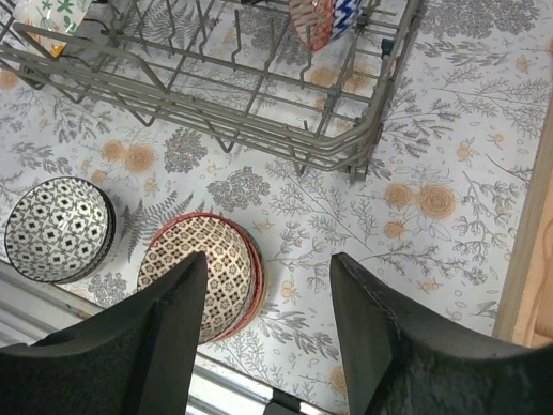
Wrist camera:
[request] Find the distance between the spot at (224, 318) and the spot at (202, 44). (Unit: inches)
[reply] Around 14.7 in.
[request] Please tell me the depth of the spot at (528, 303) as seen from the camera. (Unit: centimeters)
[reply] Looks like 36.9 cm.
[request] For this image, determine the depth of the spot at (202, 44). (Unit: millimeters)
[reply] 554 mm.
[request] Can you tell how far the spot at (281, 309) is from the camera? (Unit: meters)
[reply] Close to 0.449 m.
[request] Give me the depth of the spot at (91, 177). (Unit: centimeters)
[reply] 52.9 cm or so.
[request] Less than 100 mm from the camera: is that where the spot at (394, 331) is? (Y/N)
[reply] Y.
